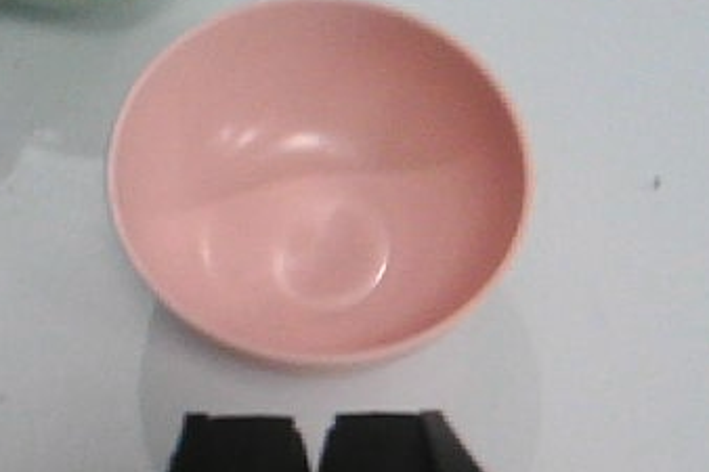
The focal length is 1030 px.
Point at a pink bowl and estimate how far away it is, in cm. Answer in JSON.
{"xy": [317, 168], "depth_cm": 38.5}
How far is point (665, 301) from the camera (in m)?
0.373
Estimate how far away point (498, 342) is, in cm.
36.2
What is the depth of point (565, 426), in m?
0.348
